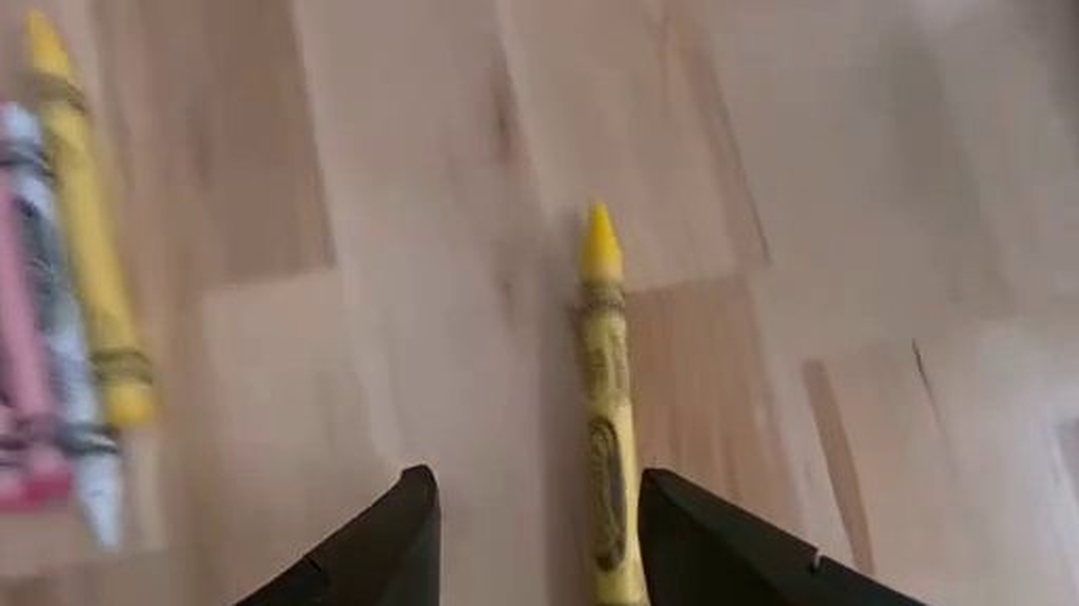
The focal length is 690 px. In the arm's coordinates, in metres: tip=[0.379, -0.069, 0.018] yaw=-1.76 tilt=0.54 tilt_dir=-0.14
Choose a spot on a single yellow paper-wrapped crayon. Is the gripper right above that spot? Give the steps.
Single yellow paper-wrapped crayon: pixel (604, 431)
Going straight down, the gripper lands at: (543, 497)
Gap right in the picture ~ 0.012 m
Gap up in the picture ~ 0.012 m
Picture right, in the arm's axes = (cos(yaw), sin(yaw)) = (cos(-1.76), sin(-1.76)) = (-0.188, -0.982)
Picture up, in the arm's axes = (-sin(yaw), cos(yaw)) = (0.982, -0.188)
Move = gap right * picture right + gap up * picture up = 0.012 * (-0.188, -0.982) + 0.012 * (0.982, -0.188) = (0.010, -0.014) m
New position = tip + move = (0.379, -0.069) + (0.010, -0.014) = (0.389, -0.083) m
Distance to move = sqrt(0.010**2 + (-0.014)**2) = 0.017 m
Lined up (within 0.02 m)? 0.017 < 0.02, so yes
